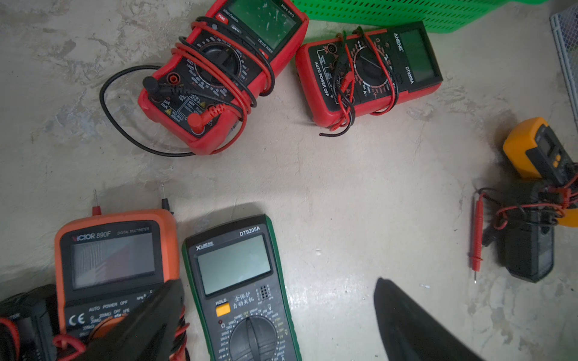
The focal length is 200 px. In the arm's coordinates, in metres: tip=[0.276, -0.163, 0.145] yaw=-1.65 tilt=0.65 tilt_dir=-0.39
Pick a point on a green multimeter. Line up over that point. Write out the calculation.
Green multimeter: at (231, 254)
Where the gripper would land: (255, 247)
Error right in the image: about -0.022 m
Error up in the image: about -0.005 m
Image right, in the arm's axes = (cos(yaw), sin(yaw)) = (cos(-1.65), sin(-1.65)) = (-0.079, -0.997)
Image up, in the arm's axes = (-sin(yaw), cos(yaw)) = (0.997, -0.079)
Move = error right * image right + error up * image up = -0.022 * (-0.079, -0.997) + (-0.005) * (0.997, -0.079) = (-0.003, 0.022) m
Target = tip + move = (0.276, -0.163) + (-0.003, 0.022) = (0.273, -0.141) m
Length of the move = sqrt((-0.003)^2 + 0.022^2) = 0.022 m
Lined up before moving (within 0.02 m)? 0.022 >= 0.02, so no
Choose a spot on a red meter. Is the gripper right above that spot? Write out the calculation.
Red meter: at (223, 66)
Where the gripper would land: (255, 247)
Error right in the image: about -0.032 m
Error up in the image: about 0.144 m
Image right, in the arm's axes = (cos(yaw), sin(yaw)) = (cos(-1.65), sin(-1.65)) = (-0.079, -0.997)
Image up, in the arm's axes = (-sin(yaw), cos(yaw)) = (0.997, -0.079)
Move = error right * image right + error up * image up = -0.032 * (-0.079, -0.997) + 0.144 * (0.997, -0.079) = (0.146, 0.021) m
Target = tip + move = (0.276, -0.163) + (0.146, 0.021) = (0.422, -0.142) m
Length of the move = sqrt(0.146^2 + 0.021^2) = 0.148 m
Lined up (within 0.02 m)? 0.148 >= 0.02, so no
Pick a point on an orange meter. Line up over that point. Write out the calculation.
Orange meter: at (115, 252)
Where the gripper would land: (255, 247)
Error right in the image: about -0.110 m
Error up in the image: about 0.003 m
Image right, in the arm's axes = (cos(yaw), sin(yaw)) = (cos(-1.65), sin(-1.65)) = (-0.079, -0.997)
Image up, in the arm's axes = (-sin(yaw), cos(yaw)) = (0.997, -0.079)
Move = error right * image right + error up * image up = -0.110 * (-0.079, -0.997) + 0.003 * (0.997, -0.079) = (0.012, 0.109) m
Target = tip + move = (0.276, -0.163) + (0.012, 0.109) = (0.288, -0.054) m
Length of the move = sqrt(0.012^2 + 0.109^2) = 0.110 m
Lined up before moving (within 0.02 m)? 0.110 >= 0.02, so no
